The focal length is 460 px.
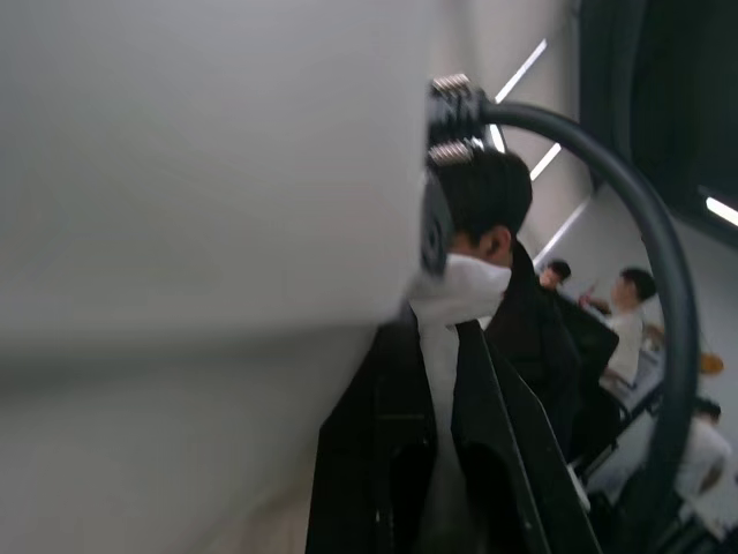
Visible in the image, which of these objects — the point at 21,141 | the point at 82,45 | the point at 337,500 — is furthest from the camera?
the point at 21,141

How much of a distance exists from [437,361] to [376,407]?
0.01 m

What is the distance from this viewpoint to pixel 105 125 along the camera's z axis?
0.08 metres

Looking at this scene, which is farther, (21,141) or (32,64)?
(21,141)

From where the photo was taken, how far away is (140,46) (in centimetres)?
8.4

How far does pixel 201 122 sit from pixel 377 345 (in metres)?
0.06

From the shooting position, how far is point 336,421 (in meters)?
0.07

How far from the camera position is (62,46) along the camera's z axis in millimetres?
81

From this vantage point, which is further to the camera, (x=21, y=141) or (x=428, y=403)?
(x=21, y=141)

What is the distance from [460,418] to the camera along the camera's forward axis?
6.4 cm

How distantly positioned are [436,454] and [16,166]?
12.4 cm

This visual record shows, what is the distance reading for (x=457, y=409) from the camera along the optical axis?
0.215 feet

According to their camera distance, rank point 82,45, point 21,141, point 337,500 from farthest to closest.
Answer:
point 21,141
point 82,45
point 337,500

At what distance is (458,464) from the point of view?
0.06m

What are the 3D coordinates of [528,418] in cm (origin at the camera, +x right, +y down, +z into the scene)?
(2.3, 2.0, 6.5)

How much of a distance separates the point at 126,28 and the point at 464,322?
0.08 metres

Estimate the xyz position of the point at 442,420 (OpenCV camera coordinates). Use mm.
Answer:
(11, 21, 66)

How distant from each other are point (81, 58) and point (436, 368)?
3.32 inches

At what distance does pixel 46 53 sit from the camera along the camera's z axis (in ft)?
0.27

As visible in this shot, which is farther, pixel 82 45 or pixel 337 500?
pixel 82 45

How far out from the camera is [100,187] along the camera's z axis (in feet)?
0.28

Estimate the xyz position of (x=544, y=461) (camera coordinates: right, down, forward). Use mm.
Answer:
(24, 24, 60)
